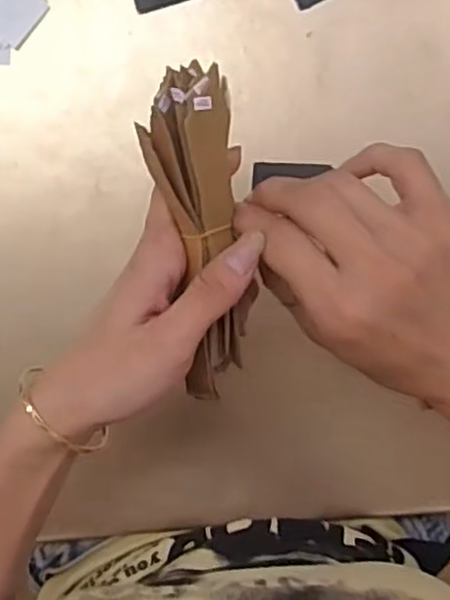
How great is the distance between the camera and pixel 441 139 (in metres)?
0.433

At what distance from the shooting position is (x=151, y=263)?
0.297 m

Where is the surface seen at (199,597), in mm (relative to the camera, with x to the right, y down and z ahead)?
(-12, 123, 290)

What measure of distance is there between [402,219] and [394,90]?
0.168 meters

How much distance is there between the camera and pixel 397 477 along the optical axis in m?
0.441

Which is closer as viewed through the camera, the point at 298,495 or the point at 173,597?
the point at 173,597

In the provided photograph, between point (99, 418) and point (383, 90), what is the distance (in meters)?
0.268

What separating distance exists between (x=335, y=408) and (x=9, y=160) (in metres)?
0.255

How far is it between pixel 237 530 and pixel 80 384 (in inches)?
7.24

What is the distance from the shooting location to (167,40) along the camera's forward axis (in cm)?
41.2

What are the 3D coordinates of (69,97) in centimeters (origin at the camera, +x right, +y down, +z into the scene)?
(-9.8, -12.8, 41.2)

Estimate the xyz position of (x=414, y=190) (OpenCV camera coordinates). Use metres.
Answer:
(0.074, -0.045, 0.291)

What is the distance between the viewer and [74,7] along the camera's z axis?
406 millimetres

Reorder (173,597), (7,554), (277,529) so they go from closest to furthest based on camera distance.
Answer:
1. (173,597)
2. (7,554)
3. (277,529)

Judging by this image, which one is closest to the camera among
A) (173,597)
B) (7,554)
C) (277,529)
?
(173,597)

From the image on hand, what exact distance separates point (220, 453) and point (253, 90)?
23.3 cm

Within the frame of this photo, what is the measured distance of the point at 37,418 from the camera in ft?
0.959

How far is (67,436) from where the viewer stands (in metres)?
0.293

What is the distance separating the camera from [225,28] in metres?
0.415

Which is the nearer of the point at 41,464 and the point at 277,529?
the point at 41,464

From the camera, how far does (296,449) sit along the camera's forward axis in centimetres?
44.6

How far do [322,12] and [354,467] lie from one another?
27.6 cm

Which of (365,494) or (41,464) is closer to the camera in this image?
(41,464)
